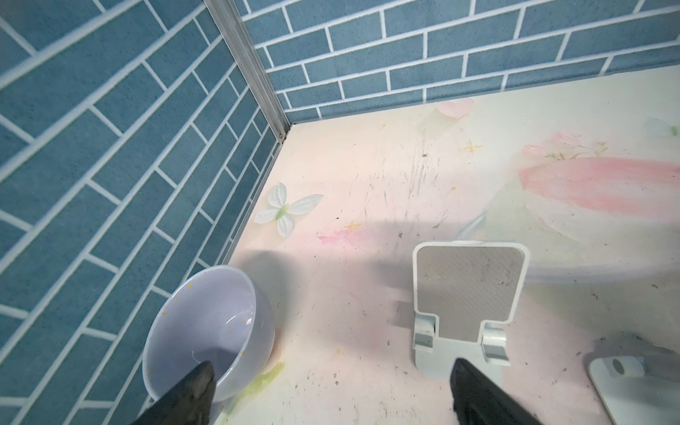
Question: Checking: how far is the lilac cup seen at 205,324 from my camera right now? Use a full sentence.
Answer: From where the picture was taken, the lilac cup seen at 205,324 is about 28.2 centimetres away.

Question: the depth at the empty white phone stand seen at 469,294? Use a full sentence.
Answer: By my estimate, the empty white phone stand seen at 469,294 is 16.9 centimetres from the camera.

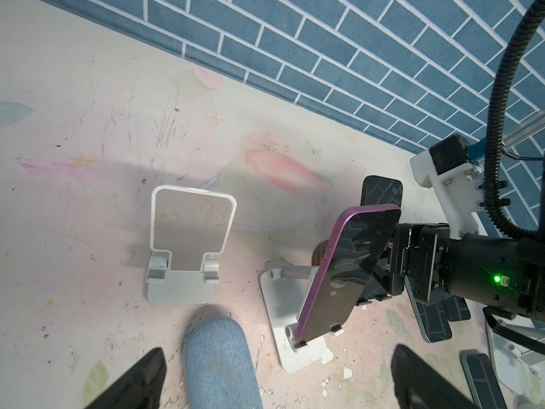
Question: Checking: how far is the spot at pixel 314,350 from my camera right now? Use a full sentence.
Answer: From where the picture was taken, the spot at pixel 314,350 is about 27.1 centimetres away.

Question: the depth at the empty stand seen at 190,241? Use a full sentence.
Answer: By my estimate, the empty stand seen at 190,241 is 21.3 centimetres from the camera.

